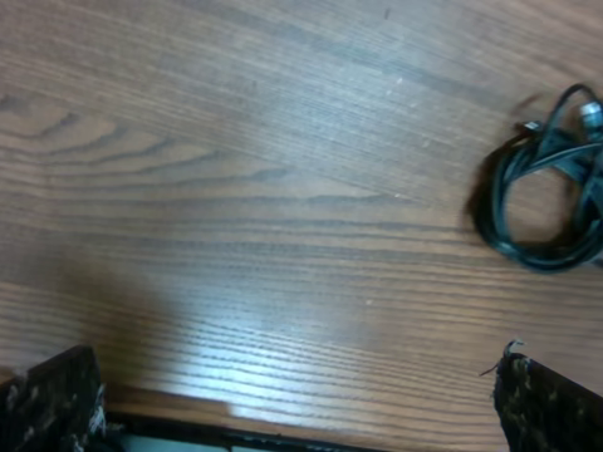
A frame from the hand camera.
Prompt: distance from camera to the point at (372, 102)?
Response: ~283 mm

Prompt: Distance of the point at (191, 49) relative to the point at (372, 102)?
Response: ~125 mm

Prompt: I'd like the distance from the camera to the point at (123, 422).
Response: ~278 mm

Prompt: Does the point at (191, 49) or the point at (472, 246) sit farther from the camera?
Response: the point at (472, 246)

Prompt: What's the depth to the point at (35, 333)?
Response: ~284 mm

